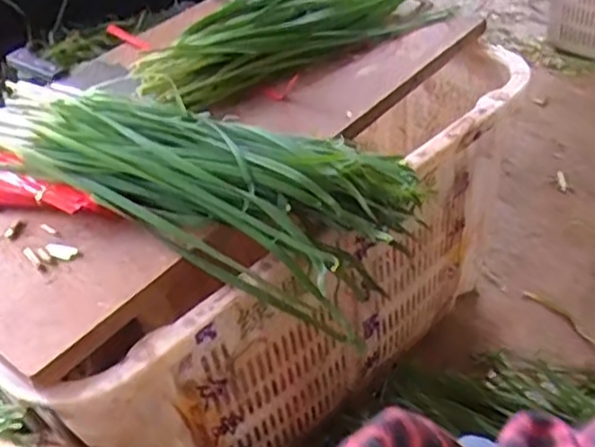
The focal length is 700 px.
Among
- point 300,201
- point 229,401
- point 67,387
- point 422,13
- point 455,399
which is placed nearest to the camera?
point 67,387

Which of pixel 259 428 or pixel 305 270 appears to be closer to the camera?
pixel 305 270

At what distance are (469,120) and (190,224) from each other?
311mm

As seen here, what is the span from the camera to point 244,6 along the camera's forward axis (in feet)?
2.863

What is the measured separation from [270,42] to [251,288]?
321 mm

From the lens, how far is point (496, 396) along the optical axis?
75.3cm

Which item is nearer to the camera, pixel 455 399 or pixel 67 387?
pixel 67 387

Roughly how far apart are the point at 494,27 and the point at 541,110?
1.104 ft

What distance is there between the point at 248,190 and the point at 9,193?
25.0 cm

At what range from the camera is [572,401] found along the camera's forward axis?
0.745 metres

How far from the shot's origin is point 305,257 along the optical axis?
23.56 inches

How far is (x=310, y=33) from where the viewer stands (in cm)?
81.1

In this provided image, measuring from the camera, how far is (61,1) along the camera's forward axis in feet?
3.879

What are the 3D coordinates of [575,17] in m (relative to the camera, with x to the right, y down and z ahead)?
(0.498, -0.368, 1.263)

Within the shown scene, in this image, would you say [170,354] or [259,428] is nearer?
[170,354]

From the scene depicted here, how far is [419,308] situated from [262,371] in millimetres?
258

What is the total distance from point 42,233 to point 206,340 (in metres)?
0.182

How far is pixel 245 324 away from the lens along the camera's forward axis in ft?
2.113

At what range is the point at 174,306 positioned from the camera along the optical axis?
814 millimetres

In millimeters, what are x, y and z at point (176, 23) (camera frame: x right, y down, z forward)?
(-170, -280, 1004)

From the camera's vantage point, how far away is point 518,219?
1.076 metres

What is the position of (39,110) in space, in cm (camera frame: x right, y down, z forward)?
(-25.0, -11.0, 69.4)

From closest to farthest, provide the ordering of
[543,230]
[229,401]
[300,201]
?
[300,201] → [229,401] → [543,230]
